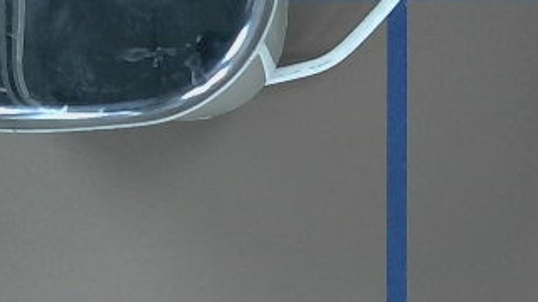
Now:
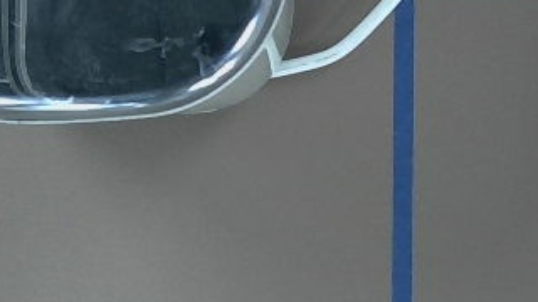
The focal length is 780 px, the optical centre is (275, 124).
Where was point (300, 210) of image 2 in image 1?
[295, 216]
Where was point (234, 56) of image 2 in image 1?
[226, 64]
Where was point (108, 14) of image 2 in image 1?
[102, 24]
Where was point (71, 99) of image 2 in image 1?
[65, 108]
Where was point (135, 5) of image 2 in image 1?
[128, 16]
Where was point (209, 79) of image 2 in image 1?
[201, 87]
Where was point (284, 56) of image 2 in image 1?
[279, 63]
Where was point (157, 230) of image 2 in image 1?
[153, 237]
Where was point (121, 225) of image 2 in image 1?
[118, 232]
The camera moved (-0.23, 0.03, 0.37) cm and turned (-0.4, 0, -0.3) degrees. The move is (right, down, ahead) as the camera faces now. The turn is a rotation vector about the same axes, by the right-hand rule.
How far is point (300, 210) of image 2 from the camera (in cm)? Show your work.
In image 1: (295, 216)
Lens distortion: small
Corrected for the turn = (295, 216) rotated by (0.4, 0, 0.3) degrees = (295, 211)
Parallax in x = 295 − 300 = -5 px, too small to triangulate
Estimated depth ≈ 39.4 cm
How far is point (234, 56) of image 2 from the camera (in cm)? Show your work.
In image 1: (226, 64)
Lens distortion: small
Corrected for the turn = (226, 64) rotated by (0.4, 0, 0.3) degrees = (226, 58)
Parallax in x = 226 − 234 = -8 px, too small to triangulate
Estimated depth ≈ 21.1 cm
